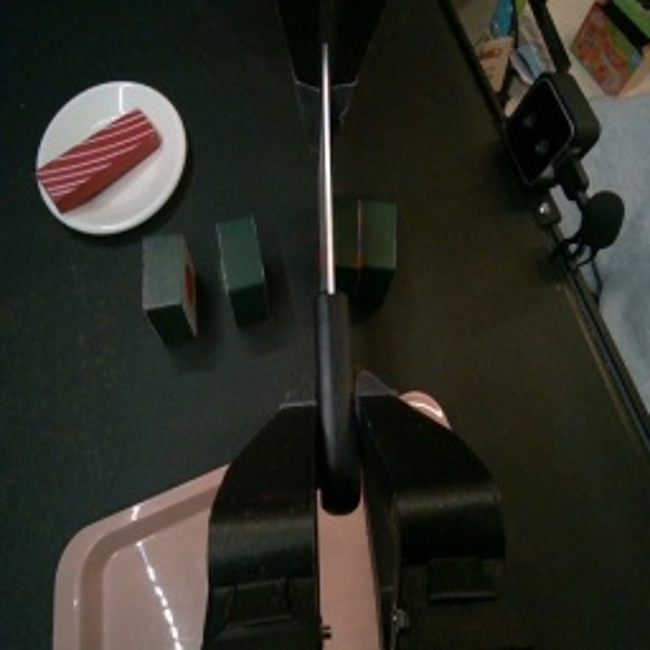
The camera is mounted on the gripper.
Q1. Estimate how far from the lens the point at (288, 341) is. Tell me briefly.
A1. About 27.9 cm.

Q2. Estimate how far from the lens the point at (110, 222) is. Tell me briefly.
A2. Close to 28.9 cm.

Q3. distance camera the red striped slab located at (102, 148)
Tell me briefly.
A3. It's 29.9 cm away.

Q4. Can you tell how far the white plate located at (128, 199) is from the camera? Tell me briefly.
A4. Its depth is about 30.0 cm.

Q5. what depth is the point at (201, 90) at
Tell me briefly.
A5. Estimated at 34.2 cm.

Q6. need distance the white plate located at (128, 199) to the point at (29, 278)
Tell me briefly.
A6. About 8.0 cm.

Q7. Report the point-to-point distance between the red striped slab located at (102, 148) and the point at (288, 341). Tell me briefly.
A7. About 18.1 cm, straight-line.

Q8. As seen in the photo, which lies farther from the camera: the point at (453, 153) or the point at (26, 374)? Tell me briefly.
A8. Farther: the point at (453, 153)

